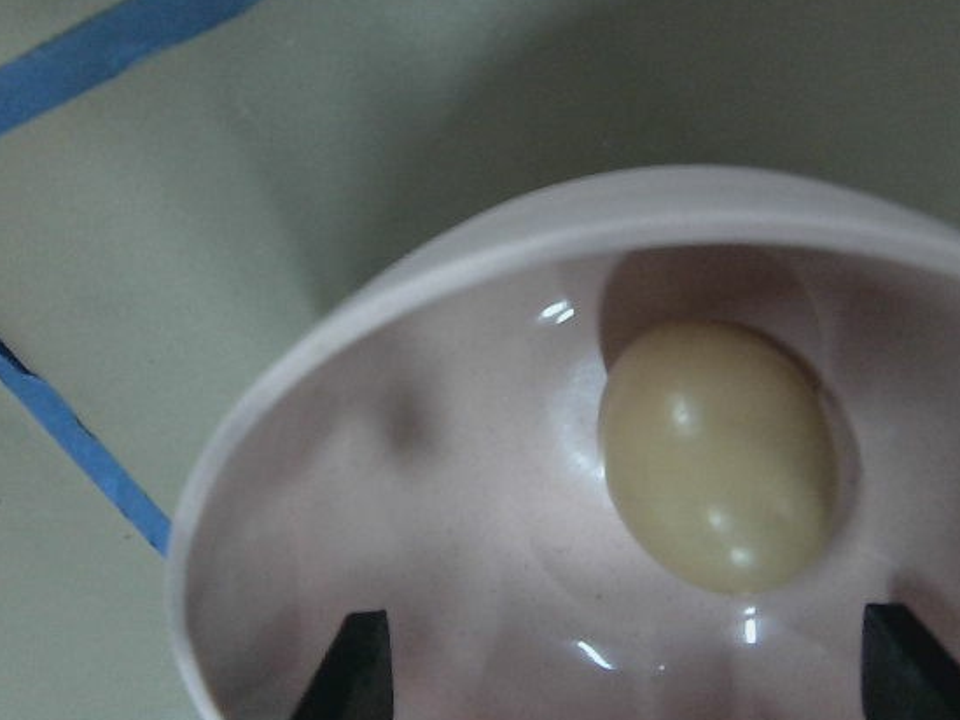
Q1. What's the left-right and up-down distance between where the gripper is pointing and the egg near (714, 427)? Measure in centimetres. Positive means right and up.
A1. (1.5, 4.5)

